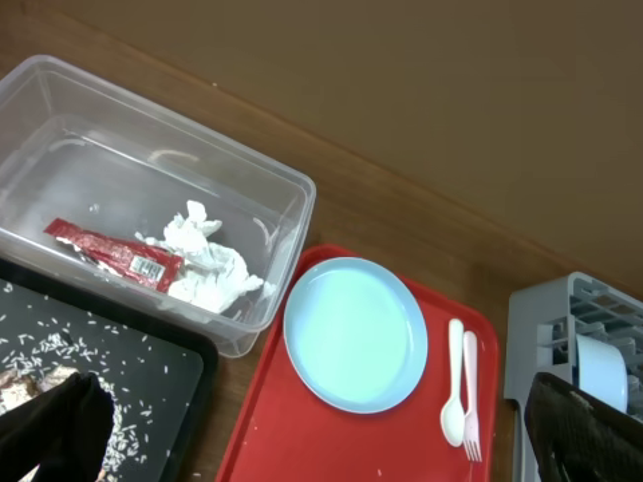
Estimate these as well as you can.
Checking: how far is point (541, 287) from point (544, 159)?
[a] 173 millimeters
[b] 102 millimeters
[a] 173 millimeters
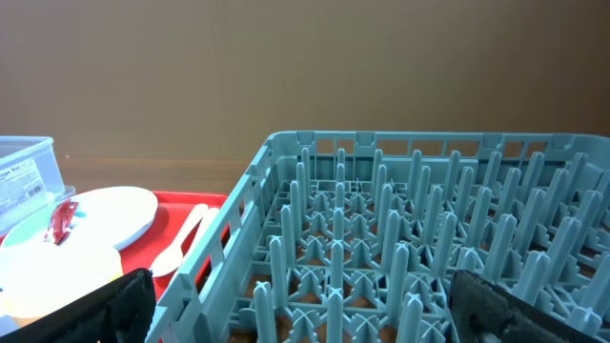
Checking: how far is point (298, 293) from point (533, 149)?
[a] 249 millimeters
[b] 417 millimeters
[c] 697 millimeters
[b] 417 millimeters
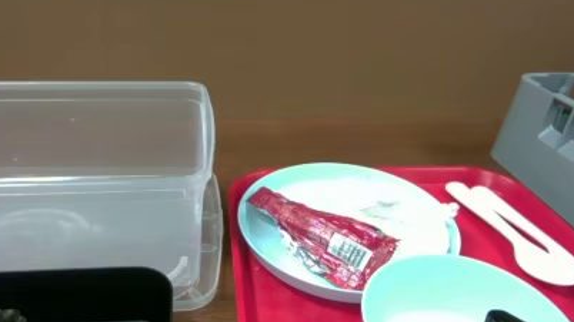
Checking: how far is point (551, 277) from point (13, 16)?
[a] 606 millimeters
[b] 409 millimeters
[a] 606 millimeters
